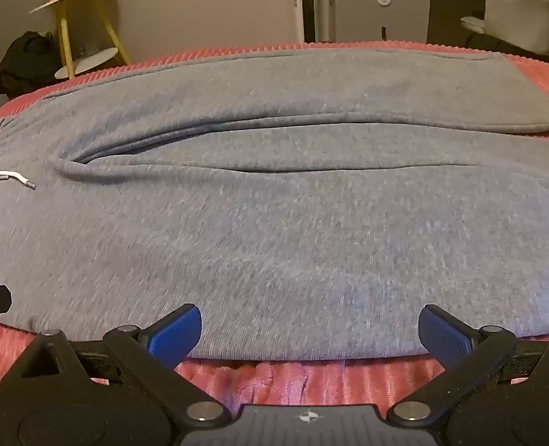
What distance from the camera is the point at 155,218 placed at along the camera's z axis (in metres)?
0.30

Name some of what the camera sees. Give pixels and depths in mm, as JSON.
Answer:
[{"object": "white chair", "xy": [529, 13], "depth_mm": 871}, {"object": "pants", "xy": [305, 211], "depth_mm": 290}, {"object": "grey cabinet", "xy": [379, 8], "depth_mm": 1191}]

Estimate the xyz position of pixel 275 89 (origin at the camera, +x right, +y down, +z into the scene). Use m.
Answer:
(-0.001, -0.176, 0.445)

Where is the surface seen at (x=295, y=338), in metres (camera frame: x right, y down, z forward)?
(0.012, 0.070, 0.207)

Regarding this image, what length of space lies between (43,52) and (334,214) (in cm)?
215.6

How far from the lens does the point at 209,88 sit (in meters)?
0.47

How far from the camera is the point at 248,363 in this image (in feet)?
0.68

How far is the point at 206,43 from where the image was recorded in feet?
5.82

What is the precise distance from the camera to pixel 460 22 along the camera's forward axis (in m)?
1.20

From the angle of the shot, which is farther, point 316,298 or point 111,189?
point 111,189

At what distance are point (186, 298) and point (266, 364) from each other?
0.244 feet

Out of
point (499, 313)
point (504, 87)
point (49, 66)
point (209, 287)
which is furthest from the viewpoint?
point (49, 66)

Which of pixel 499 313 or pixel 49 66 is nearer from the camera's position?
pixel 499 313

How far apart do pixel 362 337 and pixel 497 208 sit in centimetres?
16.8

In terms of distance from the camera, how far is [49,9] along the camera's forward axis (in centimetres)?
155.1

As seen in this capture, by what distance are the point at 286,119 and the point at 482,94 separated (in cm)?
28.5

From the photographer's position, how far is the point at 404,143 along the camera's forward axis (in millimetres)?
337

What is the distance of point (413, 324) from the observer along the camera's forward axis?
201 mm
